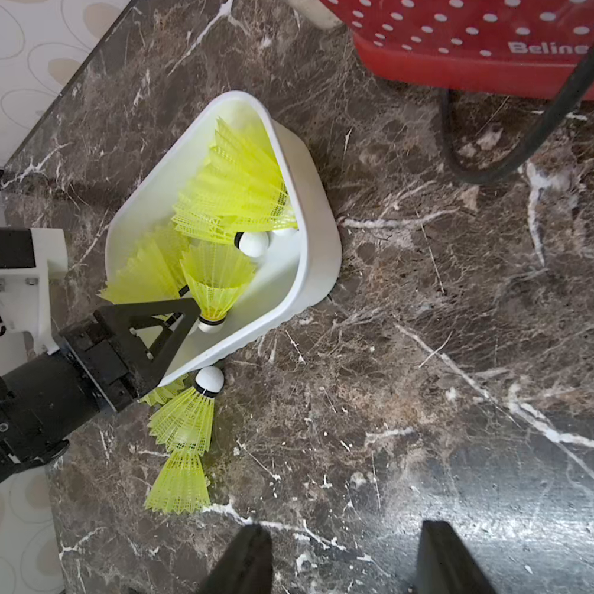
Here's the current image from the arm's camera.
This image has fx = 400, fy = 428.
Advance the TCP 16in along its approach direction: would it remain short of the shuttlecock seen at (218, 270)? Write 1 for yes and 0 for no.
0

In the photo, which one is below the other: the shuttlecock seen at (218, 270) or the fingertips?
In the photo, the fingertips are below the shuttlecock seen at (218, 270).

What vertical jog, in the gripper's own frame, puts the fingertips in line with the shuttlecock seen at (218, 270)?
It's 1.6in down in the gripper's frame.

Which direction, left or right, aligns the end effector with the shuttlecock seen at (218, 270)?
Left, that's it.

